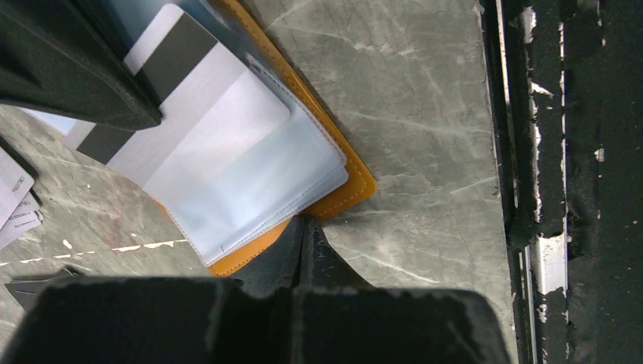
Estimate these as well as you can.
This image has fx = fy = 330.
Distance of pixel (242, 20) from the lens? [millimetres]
Approx. 119 millimetres.

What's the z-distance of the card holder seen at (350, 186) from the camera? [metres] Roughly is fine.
Approx. 0.14 metres.

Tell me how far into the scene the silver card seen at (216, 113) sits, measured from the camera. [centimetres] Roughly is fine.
Approx. 13 centimetres.

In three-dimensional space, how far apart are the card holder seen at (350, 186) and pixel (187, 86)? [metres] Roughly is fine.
Approx. 0.07 metres.

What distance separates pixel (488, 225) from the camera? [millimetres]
Approx. 132 millimetres.

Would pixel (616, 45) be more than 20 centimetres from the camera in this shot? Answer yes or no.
No.

